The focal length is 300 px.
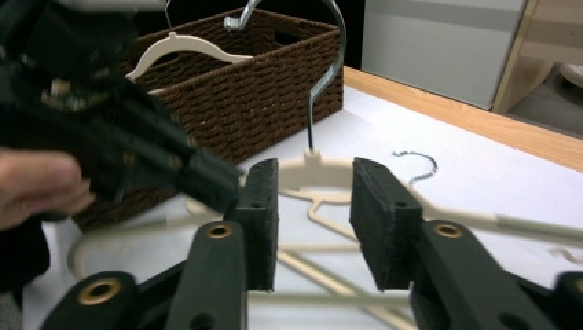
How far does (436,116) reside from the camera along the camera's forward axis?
1.478 feet

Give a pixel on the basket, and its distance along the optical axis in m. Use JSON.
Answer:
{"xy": [275, 76], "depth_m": 0.359}

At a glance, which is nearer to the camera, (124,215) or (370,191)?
(370,191)

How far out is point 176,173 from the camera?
16.4cm

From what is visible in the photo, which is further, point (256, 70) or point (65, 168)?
point (256, 70)

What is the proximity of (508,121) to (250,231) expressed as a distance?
1.556 feet

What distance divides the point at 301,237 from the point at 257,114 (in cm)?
16.3

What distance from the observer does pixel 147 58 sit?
0.402 m

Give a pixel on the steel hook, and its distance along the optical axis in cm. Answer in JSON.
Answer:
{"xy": [323, 76], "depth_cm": 37.3}

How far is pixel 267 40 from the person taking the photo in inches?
21.34

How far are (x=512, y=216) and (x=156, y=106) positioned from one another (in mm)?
314

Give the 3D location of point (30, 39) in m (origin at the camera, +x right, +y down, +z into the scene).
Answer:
(-0.112, -0.054, 0.128)

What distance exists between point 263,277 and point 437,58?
1562 mm

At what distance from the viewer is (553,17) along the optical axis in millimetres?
1063

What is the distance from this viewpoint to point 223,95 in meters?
0.329

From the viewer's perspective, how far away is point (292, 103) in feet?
1.289

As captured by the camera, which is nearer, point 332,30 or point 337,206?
point 337,206

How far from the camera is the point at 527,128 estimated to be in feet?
1.317

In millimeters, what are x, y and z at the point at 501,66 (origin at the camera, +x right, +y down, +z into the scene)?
(877, -409, 1237)
